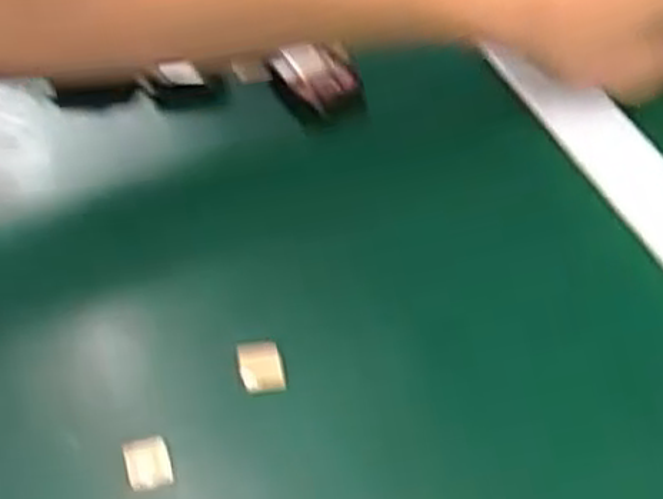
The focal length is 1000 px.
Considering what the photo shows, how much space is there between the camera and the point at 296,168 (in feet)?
1.628

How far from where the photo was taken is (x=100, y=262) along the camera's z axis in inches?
20.49

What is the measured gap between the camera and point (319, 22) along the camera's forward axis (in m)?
0.432

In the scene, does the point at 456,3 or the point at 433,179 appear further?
the point at 433,179

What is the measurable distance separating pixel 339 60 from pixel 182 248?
0.408 feet

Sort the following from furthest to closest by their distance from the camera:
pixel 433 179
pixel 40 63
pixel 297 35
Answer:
pixel 433 179 > pixel 297 35 > pixel 40 63

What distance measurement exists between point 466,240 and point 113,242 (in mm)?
181

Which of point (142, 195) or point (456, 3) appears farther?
point (142, 195)

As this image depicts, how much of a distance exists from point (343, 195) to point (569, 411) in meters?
0.151

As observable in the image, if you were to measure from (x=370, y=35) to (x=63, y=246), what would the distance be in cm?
19.6

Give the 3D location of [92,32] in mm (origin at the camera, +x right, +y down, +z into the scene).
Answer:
(-91, -82, 379)

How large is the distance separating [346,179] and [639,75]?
0.511ft

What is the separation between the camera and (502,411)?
1.630ft

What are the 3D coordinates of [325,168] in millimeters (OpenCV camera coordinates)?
(-3, -40, 494)

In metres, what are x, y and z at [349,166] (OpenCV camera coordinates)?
(0.009, -0.041, 0.493)

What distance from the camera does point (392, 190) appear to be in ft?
1.613

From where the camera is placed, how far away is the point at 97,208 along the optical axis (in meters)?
0.510

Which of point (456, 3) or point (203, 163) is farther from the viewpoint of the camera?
point (203, 163)

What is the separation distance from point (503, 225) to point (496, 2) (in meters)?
0.106

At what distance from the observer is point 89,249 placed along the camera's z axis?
1.700 feet

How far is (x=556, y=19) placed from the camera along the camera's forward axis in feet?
1.480

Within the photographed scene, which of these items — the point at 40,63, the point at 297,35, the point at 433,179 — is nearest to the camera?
the point at 40,63

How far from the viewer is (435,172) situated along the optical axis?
1.591 feet
